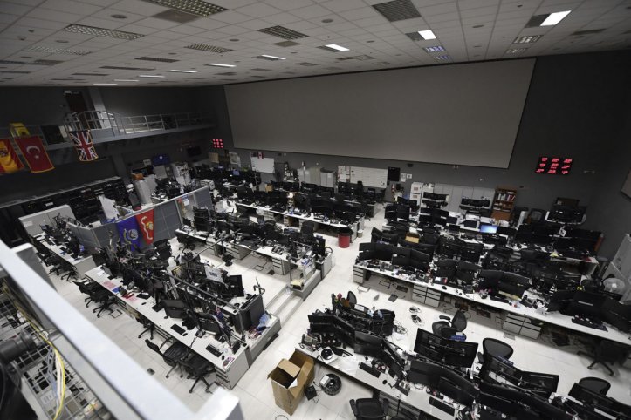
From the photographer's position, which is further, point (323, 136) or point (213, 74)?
point (323, 136)

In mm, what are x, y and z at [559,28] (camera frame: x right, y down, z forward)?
(4405, -3280, 5004)

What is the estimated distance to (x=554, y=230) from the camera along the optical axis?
7.93 meters

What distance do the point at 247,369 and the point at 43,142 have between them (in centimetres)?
1207

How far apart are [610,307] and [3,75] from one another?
14.5 m

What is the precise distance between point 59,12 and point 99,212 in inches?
474

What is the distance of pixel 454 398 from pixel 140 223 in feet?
31.1

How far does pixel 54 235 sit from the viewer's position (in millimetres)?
9203

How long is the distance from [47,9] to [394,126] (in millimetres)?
10767

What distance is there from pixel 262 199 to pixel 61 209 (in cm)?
771

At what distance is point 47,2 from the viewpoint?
9.70ft

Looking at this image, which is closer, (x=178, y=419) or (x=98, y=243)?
(x=178, y=419)

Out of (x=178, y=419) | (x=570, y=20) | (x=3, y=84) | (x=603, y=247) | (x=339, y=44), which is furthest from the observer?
(x=3, y=84)

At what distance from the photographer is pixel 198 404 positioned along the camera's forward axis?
5.03 metres

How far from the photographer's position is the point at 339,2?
358 centimetres

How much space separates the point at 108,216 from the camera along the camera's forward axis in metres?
8.88

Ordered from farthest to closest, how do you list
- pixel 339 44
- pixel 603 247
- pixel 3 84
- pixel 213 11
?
pixel 3 84 > pixel 603 247 > pixel 339 44 > pixel 213 11

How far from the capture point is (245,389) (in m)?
5.12

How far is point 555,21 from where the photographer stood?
4.57 metres

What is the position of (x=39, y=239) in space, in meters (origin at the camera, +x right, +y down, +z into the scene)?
(-9.64, 1.02, 9.70)

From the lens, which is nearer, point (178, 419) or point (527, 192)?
point (178, 419)

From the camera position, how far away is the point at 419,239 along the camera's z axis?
8250 millimetres

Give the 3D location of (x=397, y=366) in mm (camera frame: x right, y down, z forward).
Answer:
(1290, 2462, 4363)
